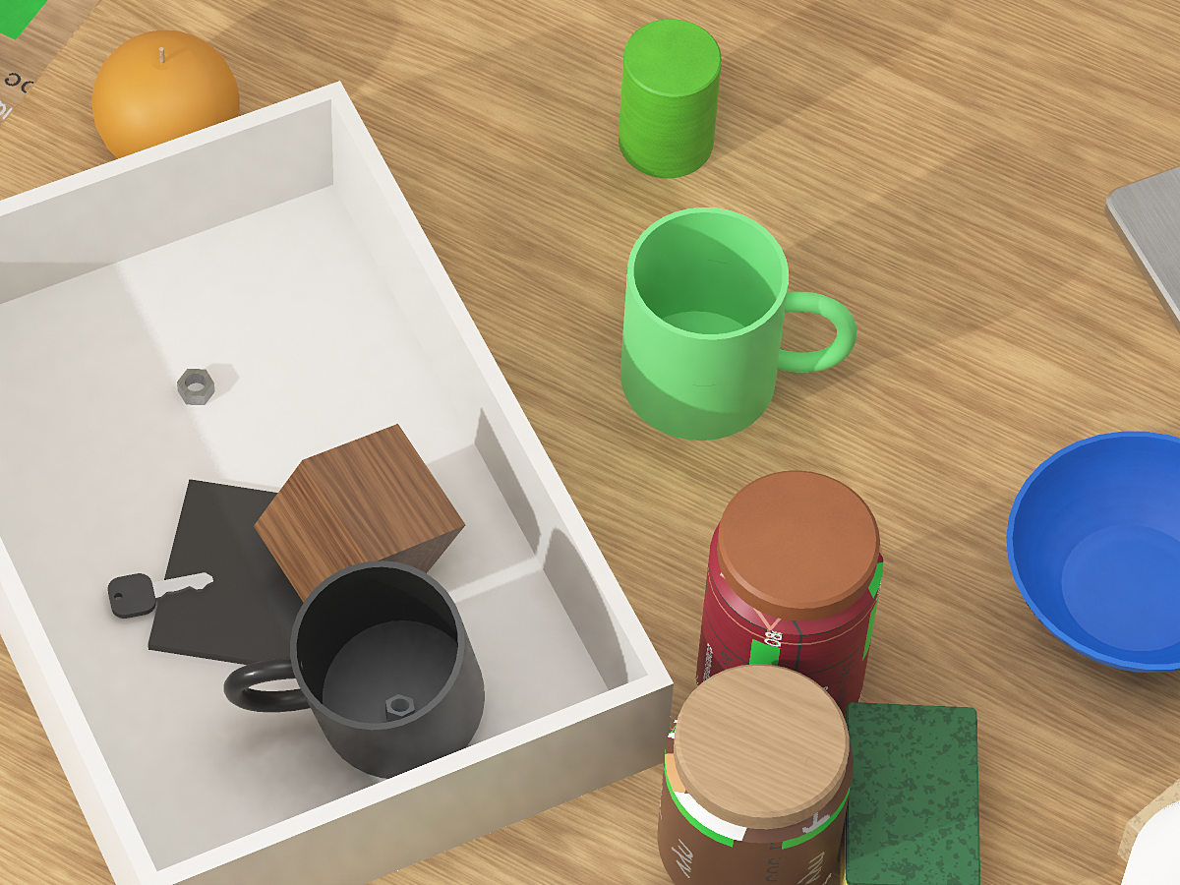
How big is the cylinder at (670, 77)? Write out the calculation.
True size ≈ 8.4 cm
Endpoints: (663, 177), (675, 20)
Size in pixels = √((675 - 663)² + (177 - 20)²) = 157 px
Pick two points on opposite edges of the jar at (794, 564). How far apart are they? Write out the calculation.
True size ≈ 8.9 cm
Endpoints: (777, 665), (811, 472)
Size in pixels = √((811 - 777)² + (665 - 472)²) = 196 px
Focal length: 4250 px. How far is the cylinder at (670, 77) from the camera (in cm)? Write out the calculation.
Distance from the camera = focal length × true size / size in pixels = 4250 × 8.4 / 157 = 227.4 cm
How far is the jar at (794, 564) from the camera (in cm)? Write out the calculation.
Distance from the camera = focal length × true size / size in pixels = 4250 × 8.9 / 196 = 193.0 cm
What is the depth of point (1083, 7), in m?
2.267
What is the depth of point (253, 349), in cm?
212.7
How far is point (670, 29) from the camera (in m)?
2.159
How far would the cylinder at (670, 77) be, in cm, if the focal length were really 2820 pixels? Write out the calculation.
Distance from the camera = focal length × true size / size in pixels = 2820 × 8.4 / 157 = 150.9 cm
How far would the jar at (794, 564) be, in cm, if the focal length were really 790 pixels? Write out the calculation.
Distance from the camera = focal length × true size / size in pixels = 790 × 8.9 / 196 = 35.9 cm
